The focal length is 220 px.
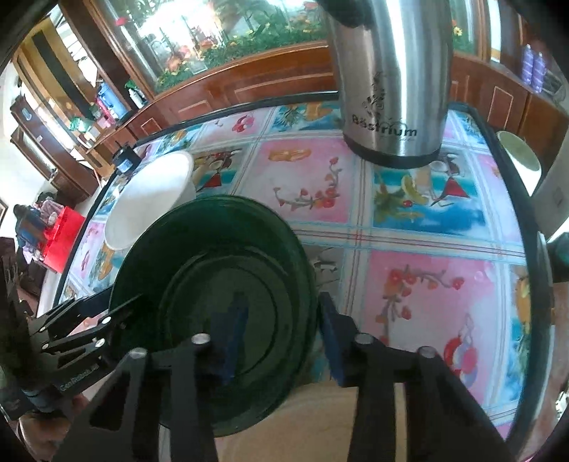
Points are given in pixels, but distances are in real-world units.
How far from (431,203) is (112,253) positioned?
43.8cm

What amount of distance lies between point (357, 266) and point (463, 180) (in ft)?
0.527

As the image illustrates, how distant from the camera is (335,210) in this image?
0.651ft

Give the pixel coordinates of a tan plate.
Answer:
[285,448]

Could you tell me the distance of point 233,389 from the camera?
0.134m

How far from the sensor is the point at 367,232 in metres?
0.179

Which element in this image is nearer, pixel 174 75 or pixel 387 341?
pixel 387 341

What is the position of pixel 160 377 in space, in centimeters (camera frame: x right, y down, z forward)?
(-4.7, 5.3, 6.2)

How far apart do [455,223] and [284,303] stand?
0.171 meters

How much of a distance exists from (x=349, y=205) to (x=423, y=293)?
103mm

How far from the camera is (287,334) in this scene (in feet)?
0.510

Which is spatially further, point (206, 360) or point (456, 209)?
point (456, 209)

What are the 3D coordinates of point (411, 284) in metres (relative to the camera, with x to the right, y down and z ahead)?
(0.101, 0.034, 0.147)

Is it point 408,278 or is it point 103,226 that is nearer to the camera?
point 408,278

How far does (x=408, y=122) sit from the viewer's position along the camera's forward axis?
15.5cm

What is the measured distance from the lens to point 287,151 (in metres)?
0.258

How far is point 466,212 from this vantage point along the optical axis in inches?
6.11

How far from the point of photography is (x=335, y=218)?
19.5 cm
